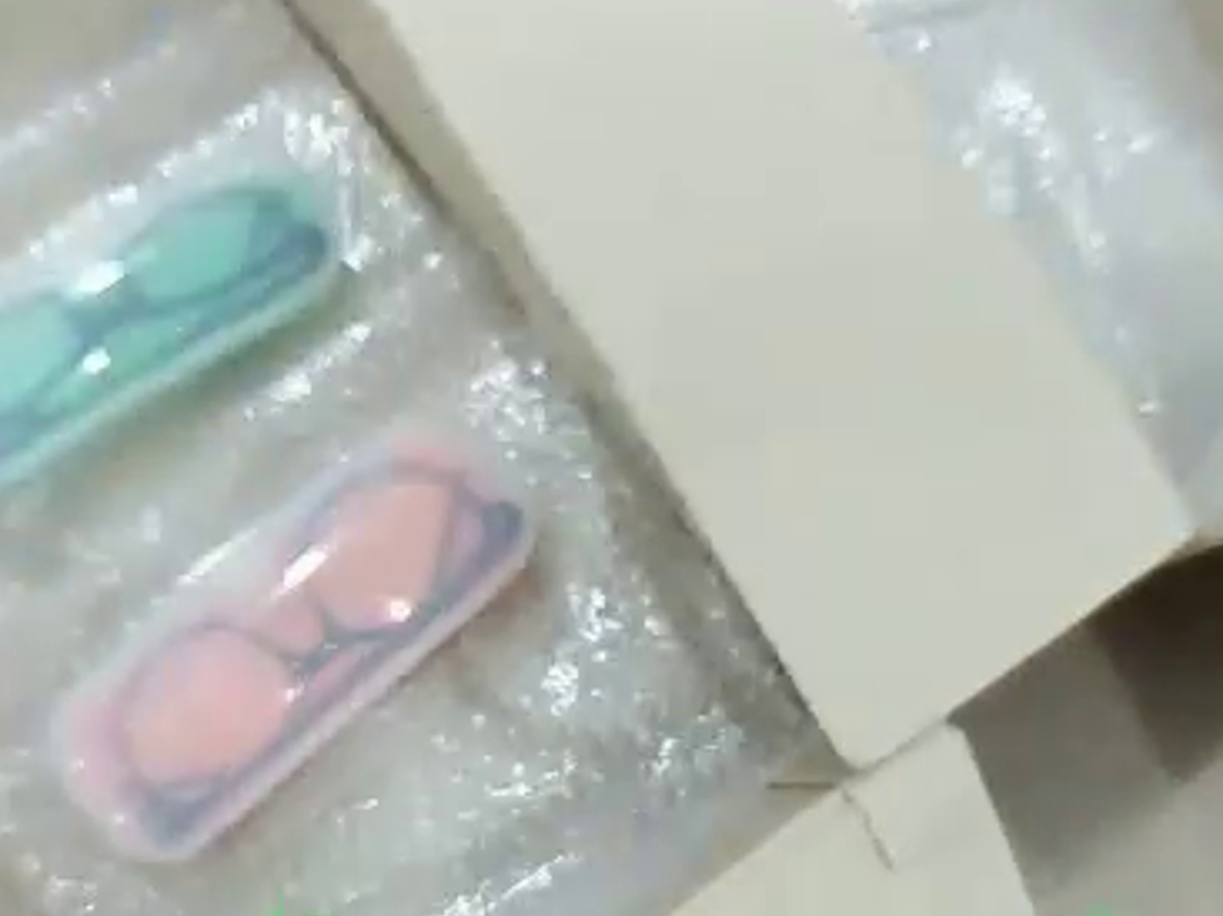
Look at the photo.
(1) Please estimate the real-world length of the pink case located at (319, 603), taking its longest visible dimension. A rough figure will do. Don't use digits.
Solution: seventeen centimetres
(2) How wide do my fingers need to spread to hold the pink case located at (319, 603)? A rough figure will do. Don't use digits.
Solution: seven centimetres
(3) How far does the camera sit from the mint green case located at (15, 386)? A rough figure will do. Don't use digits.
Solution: thirty-seven centimetres
